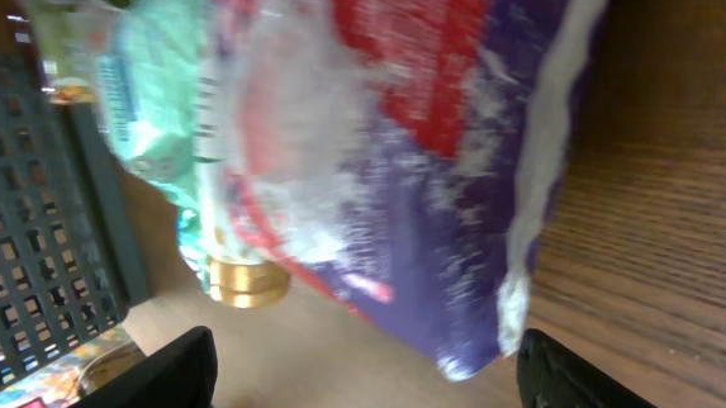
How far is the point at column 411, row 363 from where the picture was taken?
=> Approx. 0.226 meters
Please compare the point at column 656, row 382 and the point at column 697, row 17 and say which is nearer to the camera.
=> The point at column 697, row 17
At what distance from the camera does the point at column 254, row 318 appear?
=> Approx. 0.357 meters
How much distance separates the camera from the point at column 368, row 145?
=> Approx. 0.107 meters
